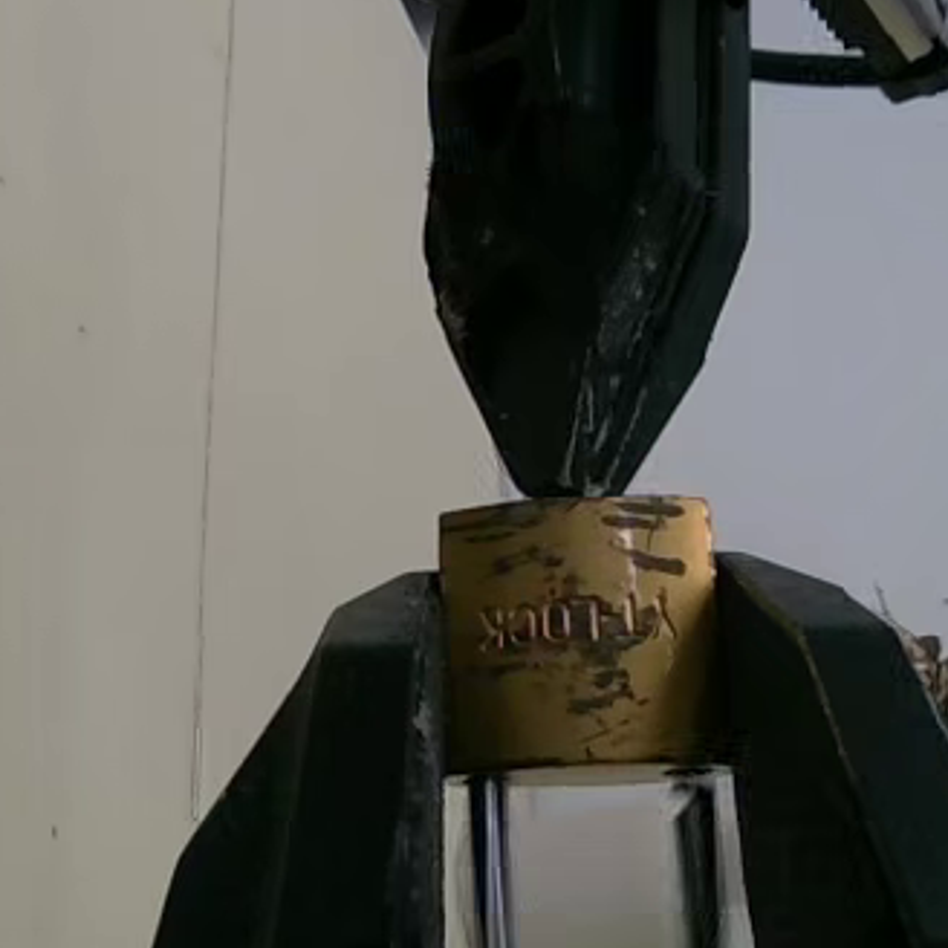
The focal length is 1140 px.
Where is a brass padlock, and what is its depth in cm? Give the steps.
Position in the image: (573, 596)
Edges: (573, 501), (585, 767)
Size in pixels = sqrt((585 - 573)^2 + (767 - 501)^2) = 266 px
Real size ≈ 2.1 cm
Distance = focal length * real size / size in pixels = 1140 * 2.1 / 266 = 9.0 cm
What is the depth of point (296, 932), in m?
0.061
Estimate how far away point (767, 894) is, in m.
0.081
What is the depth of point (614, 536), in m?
0.093
